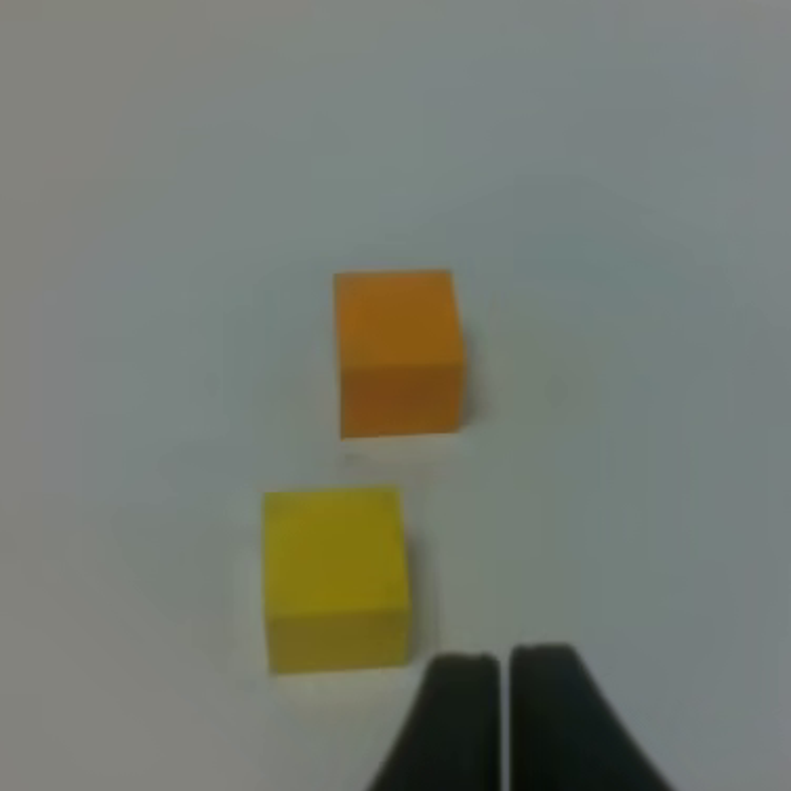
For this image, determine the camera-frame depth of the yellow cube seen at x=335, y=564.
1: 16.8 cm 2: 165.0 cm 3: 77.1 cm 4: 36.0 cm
4
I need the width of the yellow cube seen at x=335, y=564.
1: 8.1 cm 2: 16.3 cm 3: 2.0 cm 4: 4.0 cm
4
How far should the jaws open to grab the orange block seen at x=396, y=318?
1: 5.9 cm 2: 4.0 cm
2
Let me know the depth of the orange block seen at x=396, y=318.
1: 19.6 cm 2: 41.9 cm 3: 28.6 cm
2
